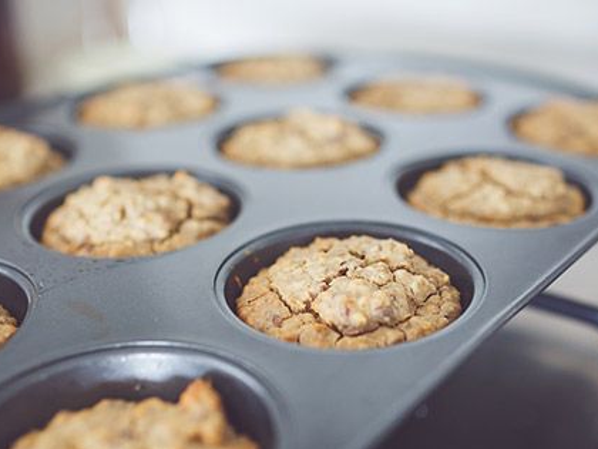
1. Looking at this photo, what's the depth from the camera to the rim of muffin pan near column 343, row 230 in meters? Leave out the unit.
0.330
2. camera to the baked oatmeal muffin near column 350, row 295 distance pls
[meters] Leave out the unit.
0.297
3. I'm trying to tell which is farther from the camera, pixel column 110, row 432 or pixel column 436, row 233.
pixel column 436, row 233
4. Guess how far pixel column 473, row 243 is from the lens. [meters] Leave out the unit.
0.315
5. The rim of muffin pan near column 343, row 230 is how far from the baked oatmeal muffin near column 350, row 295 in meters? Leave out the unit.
0.038
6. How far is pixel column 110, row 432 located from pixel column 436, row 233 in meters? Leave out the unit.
0.111
